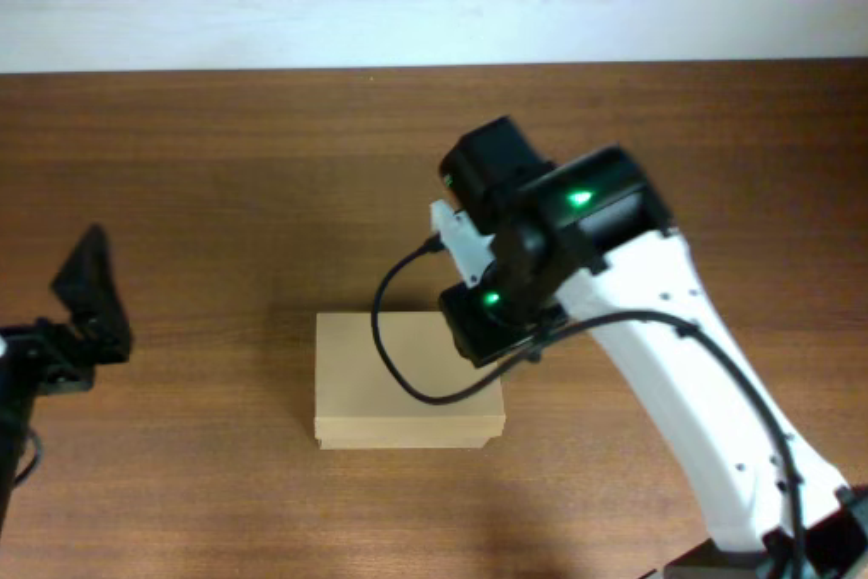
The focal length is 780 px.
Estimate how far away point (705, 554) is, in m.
0.47
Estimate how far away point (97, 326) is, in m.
0.46
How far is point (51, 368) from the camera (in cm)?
45.9
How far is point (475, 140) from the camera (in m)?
0.52
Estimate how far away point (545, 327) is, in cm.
61.4
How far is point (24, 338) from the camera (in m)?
0.43
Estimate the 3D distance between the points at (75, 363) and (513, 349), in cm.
32.9
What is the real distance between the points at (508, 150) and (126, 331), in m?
0.28
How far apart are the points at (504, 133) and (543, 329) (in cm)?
16.7
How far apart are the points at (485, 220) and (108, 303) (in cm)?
26.0
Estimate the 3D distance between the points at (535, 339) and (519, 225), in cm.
18.4
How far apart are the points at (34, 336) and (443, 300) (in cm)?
31.0
